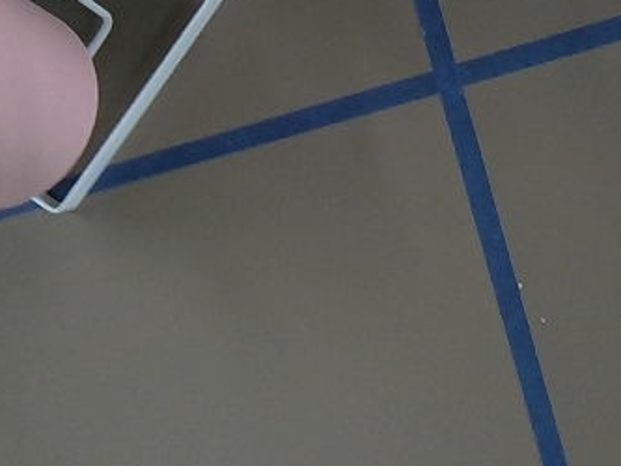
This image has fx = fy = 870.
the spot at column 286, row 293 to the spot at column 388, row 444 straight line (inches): 3.0
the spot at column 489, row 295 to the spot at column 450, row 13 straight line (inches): 4.6
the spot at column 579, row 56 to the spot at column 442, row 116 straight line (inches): 2.3
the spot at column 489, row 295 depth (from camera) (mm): 355
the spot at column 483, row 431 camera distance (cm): 36.1
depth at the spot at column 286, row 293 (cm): 36.7
